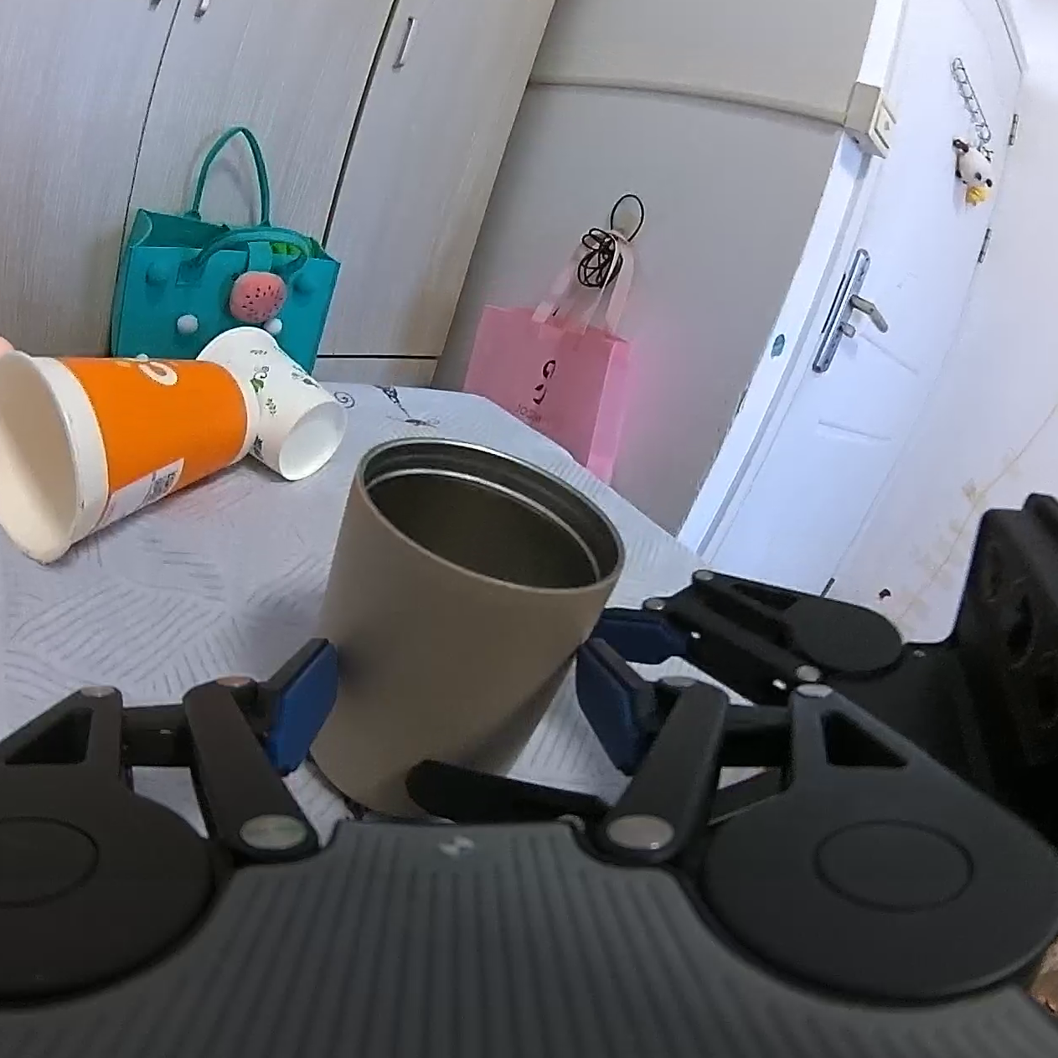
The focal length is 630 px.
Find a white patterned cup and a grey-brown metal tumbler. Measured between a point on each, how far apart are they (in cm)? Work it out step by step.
White patterned cup: at (302, 425), depth ~ 33.8 cm
Grey-brown metal tumbler: at (419, 572), depth ~ 13.3 cm
Offset in the image plane ~ 9.6 cm
Depth offset = 33.8 - 13.3 = 20.5 cm
Total distance = sqrt(offset in the image plane**2 + depth offset**2) = sqrt(9.6**2 + 20.5**2) = 22.6 cm
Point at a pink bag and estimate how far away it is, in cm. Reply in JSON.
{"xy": [563, 375], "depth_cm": 101.1}
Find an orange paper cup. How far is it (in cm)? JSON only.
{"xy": [79, 443], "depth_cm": 20.6}
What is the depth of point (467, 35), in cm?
91.8
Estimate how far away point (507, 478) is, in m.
0.18
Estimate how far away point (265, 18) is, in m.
0.70
